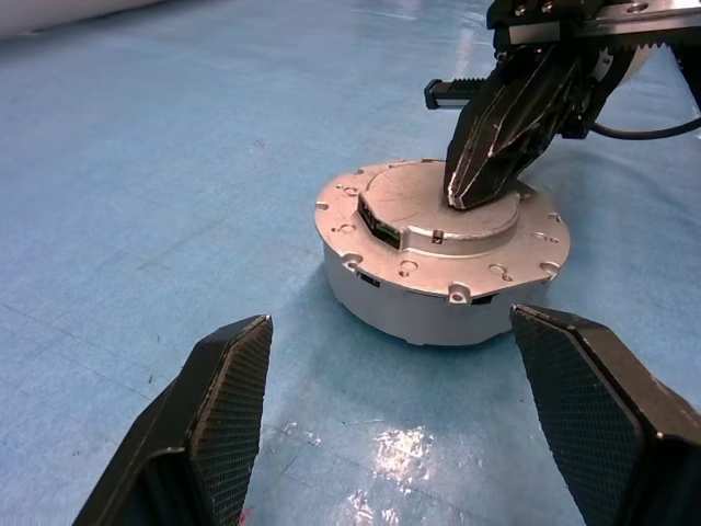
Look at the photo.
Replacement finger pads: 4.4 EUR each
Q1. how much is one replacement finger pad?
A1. 4.4 EUR

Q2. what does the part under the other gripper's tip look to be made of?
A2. metal

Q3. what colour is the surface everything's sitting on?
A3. light blue

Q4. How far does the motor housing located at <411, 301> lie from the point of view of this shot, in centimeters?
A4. The motor housing located at <411, 301> lies at roughly 13 centimetres from the camera.

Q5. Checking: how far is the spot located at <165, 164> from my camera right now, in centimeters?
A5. Along the camera's viewing axis, the spot located at <165, 164> is 23 centimetres out.

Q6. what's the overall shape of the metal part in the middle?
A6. round, like a short cylinder

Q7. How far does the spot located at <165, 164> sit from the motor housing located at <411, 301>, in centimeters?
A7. From the motor housing located at <411, 301> to the spot located at <165, 164> it is 17 centimetres.

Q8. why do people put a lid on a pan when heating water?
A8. It keeps the heat in so the water boils sooner.

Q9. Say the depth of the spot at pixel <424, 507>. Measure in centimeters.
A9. In camera coordinates, the spot at pixel <424, 507> has a depth of 12 centimetres.

